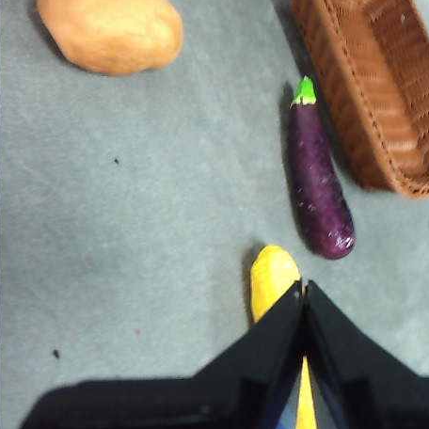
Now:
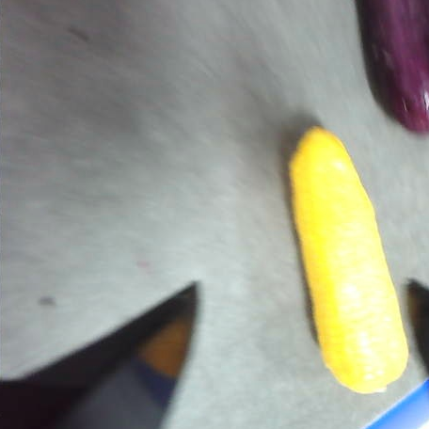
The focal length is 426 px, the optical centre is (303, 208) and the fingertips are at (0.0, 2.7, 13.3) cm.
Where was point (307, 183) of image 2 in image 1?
[266, 274]
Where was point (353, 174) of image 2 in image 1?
[296, 271]
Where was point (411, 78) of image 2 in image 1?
[327, 221]
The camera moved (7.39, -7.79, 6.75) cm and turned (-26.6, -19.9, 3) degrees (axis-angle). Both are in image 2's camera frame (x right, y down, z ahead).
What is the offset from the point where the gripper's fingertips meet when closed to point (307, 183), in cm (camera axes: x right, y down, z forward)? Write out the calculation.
Same point in image 1: (266, 274)
Lens distortion: small
Without the rotation = (266, 274) rotated by (26.6, 19.9, -3) degrees = (419, 66)
Disparity in y = 66 - 183 = -117 px
Pixels from centre = 66 - 208 = -142 px
Depth = (focal length * move down - pixels from centre * move ahead) / disparity = (426 * (-7.79) - (-142) * 6.75) / (-117) = (-3318.54 - (-958.5)) / (-117) = -2360.04 / (-117) = 20.2 cm
Right of the camera = (x - centre x) * depth / focal length = (307 - 303) * 20.2 / 426 = 0.2 cm
Down from the camera = (y - centre y) * depth / focal length = (183 - 208) * 20.2 / 426 = -1.2 cm
Offset = (right, down, depth) - fingertips = (0.2, -1.2, 20.2) - (0.0, 2.7, 13.3) = (0.2, -3.9, 6.9) cm
Would the fingertips close on that exact spot? no
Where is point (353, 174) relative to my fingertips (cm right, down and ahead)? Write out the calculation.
Same point in image 1: (296, 271)
Lens distortion: small
Without the rotation = (296, 271) rotated by (26.6, 19.9, -3) degrees = (453, 60)
Disparity in y = 60 - 174 = -114 px
Pixels from centre = 60 - 208 = -148 px
Depth = (focal length * move down - pixels from centre * move ahead) / disparity = (426 * (-7.79) - (-148) * 6.75) / (-114) = (-3318.54 - (-999)) / (-114) = -2319.54 / (-114) = 20.3 cm
Right of the camera = (x - centre x) * depth / focal length = (353 - 303) * 20.3 / 426 = 2.4 cm
Down from the camera = (y - centre y) * depth / focal length = (174 - 208) * 20.3 / 426 = -1.6 cm
Offset = (right, down, depth) - fingertips = (2.4, -1.6, 20.3) - (0.0, 2.7, 13.3) = (2.4, -4.3, 7.0) cm
Would the fingertips close on that exact spot? no
